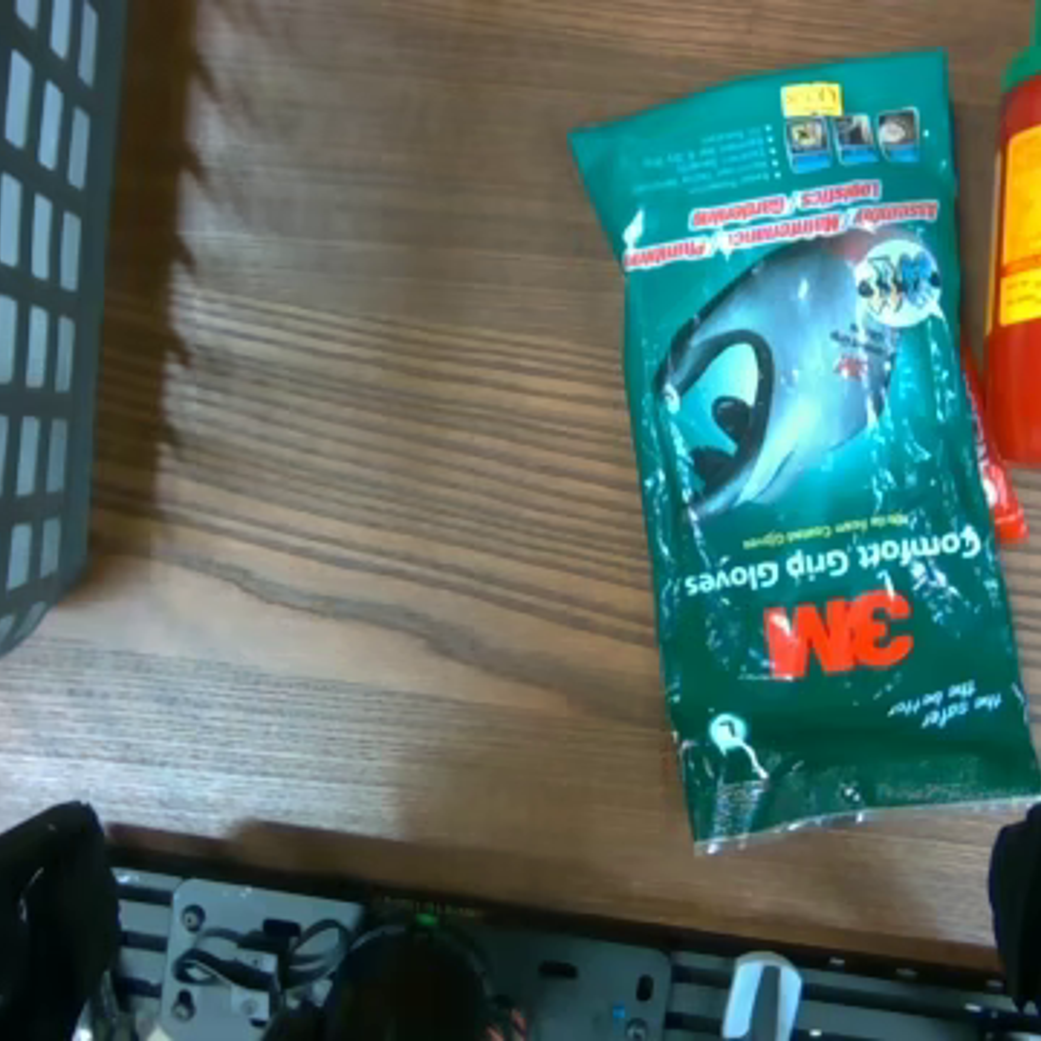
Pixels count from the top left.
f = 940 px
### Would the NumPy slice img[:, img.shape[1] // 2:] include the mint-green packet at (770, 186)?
yes

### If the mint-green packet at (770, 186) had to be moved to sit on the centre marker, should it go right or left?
left

